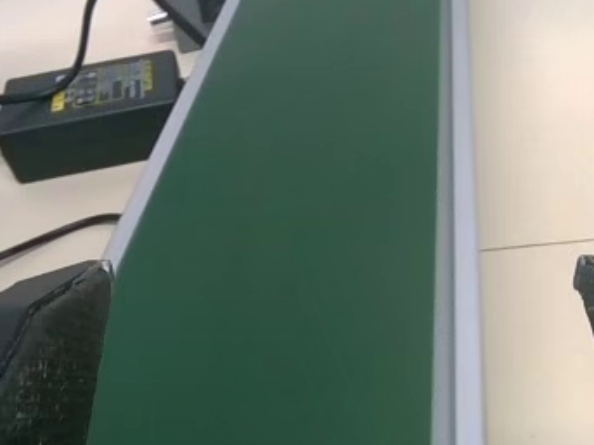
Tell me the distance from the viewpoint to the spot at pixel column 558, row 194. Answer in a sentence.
The distance from the camera to the spot at pixel column 558, row 194 is 28.0 cm.

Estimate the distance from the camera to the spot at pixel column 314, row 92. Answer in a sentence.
Measured from the camera, the spot at pixel column 314, row 92 is 22.5 cm away.

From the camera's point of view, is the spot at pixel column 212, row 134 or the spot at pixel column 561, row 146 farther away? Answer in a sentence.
Of the spot at pixel column 561, row 146 and the spot at pixel column 212, row 134, the one sitting further away is the spot at pixel column 561, row 146.

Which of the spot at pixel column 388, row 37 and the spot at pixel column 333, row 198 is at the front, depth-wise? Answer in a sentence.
Between the spot at pixel column 333, row 198 and the spot at pixel column 388, row 37, the nearer to the camera turns out to be the spot at pixel column 333, row 198.

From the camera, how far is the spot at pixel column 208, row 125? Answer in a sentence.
The range from the camera to the spot at pixel column 208, row 125 is 21.9 cm.

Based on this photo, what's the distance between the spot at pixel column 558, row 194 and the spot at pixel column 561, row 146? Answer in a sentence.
A string stretched from the spot at pixel column 558, row 194 to the spot at pixel column 561, row 146 would measure 3.2 cm.

